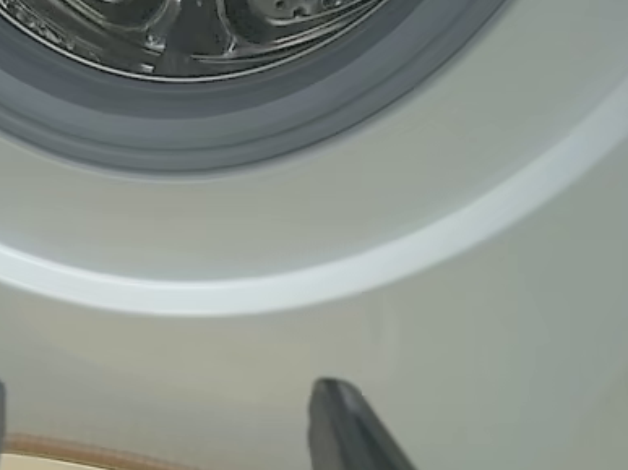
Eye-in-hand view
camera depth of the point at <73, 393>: 18 in
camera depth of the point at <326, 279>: 17 in
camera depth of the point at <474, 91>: 15 in
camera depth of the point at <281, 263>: 17 in
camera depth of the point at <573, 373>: 18 in
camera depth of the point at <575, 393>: 18 in
